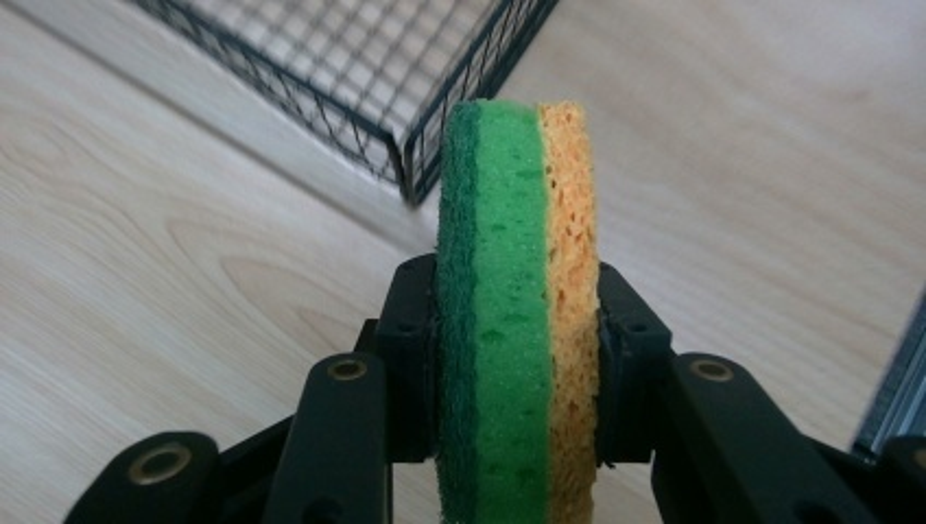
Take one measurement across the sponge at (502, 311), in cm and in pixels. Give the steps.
Real size ≈ 2.5 cm
Endpoints: (440, 311), (595, 311)
Size in the image = 595 - 440 = 155 px
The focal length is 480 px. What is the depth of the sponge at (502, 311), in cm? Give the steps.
Distance = focal length * real size / size in the image = 480 * 2.5 / 155 = 7.7 cm
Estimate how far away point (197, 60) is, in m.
0.21
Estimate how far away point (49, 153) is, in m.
0.20
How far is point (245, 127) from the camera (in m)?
0.20
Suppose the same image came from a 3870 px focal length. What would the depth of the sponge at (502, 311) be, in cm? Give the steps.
Distance = focal length * real size / size in the image = 3870 * 2.5 / 155 = 62.4 cm
